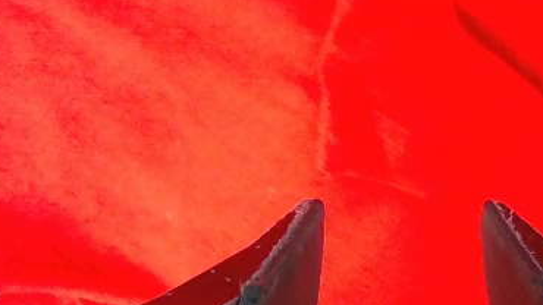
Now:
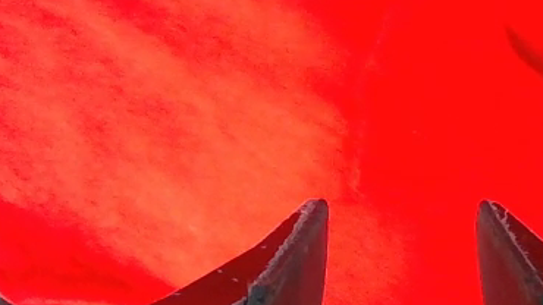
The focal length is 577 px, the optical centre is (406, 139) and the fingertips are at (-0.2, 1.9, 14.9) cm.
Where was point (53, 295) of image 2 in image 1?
[33, 283]
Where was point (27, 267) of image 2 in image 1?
[8, 257]
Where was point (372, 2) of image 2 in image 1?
out of view
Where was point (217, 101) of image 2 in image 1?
[187, 90]
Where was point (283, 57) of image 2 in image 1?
[248, 45]
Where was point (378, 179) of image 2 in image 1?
[345, 161]
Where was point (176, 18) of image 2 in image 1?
[144, 10]
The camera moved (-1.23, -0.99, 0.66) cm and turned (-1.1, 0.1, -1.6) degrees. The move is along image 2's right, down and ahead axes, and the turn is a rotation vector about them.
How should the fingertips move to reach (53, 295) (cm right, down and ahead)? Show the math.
Match in image 1: (33, 283)
Lens distortion: small
Corrected for the turn = (33, 283) rotated by (1.1, -0.1, 1.6) degrees = (30, 261)
Disparity in y = 261 - 295 = -34 px
Pixels from centre = 261 - 139 = 122 px
Depth = (focal length * move down - pixels from centre * move ahead) / disparity = (577 * (-0.99) - 122 * 0.66) / (-34) = (-571.23 - 80.52) / (-34) = -651.75 / (-34) = 19.2 cm
Right of the camera: about -11.9 cm
Down from the camera: about 5.3 cm
From the fingertips = (right, down, depth) - fingertips = (-11.9, 5.3, 19.2) - (-0.2, 1.9, 14.9) = (-11.7, 3.4, 4.3) cm
If I closed now, would that point be between the fingertips? no
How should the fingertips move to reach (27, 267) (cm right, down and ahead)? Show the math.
Match in image 1: (8, 257)
Lens distortion: small
Corrected for the turn = (8, 257) rotated by (1.1, -0.1, 1.6) degrees = (5, 235)
Disparity in y = 235 - 267 = -32 px
Pixels from centre = 235 - 139 = 96 px
Depth = (focal length * move down - pixels from centre * move ahead) / disparity = (577 * (-0.99) - 96 * 0.66) / (-32) = (-571.23 - 63.36) / (-32) = -634.59 / (-32) = 19.8 cm
Right of the camera: about -13.2 cm
Down from the camera: about 4.5 cm
From the fingertips = (right, down, depth) - fingertips = (-13.2, 4.5, 19.8) - (-0.2, 1.9, 14.9) = (-13.0, 2.6, 4.9) cm
If I closed now, would that point be between the fingertips? no
